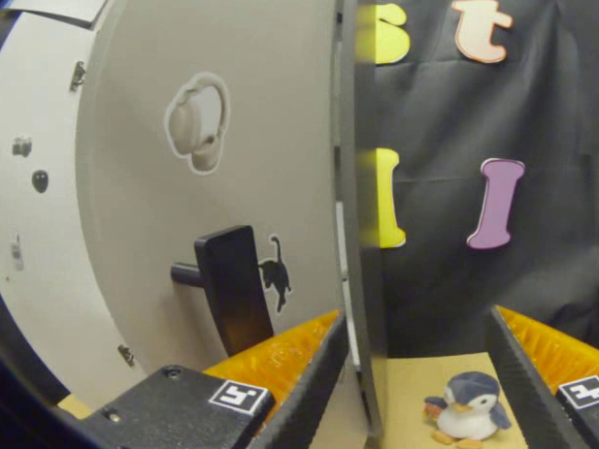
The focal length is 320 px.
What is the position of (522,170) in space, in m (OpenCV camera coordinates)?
(0.605, -0.165, 0.686)

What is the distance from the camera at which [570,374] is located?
65mm

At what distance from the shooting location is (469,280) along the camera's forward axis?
802 mm

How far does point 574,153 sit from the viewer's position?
615mm

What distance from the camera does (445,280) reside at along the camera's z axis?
82.4 cm

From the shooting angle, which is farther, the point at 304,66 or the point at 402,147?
the point at 402,147

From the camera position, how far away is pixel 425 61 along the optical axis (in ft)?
2.333

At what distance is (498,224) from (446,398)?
0.562 meters

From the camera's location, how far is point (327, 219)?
305 mm

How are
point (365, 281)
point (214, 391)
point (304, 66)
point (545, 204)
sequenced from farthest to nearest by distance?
point (545, 204) → point (365, 281) → point (304, 66) → point (214, 391)

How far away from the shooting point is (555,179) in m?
0.655

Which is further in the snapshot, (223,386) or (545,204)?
(545,204)

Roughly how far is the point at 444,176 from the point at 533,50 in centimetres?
53.9

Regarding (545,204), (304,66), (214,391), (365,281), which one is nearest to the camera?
(214,391)

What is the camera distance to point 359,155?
32.7 cm

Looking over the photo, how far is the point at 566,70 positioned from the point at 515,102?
0.790 ft

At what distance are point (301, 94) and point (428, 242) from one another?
0.703 metres

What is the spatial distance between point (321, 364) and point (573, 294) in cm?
103.6

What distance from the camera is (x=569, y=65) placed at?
550 millimetres

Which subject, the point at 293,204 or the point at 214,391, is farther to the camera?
the point at 293,204

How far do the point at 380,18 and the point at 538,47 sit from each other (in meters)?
0.500

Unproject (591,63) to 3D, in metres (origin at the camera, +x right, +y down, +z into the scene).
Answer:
(0.758, -0.508, 0.457)

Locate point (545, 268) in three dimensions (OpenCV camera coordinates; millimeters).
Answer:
(713, 175, 716)
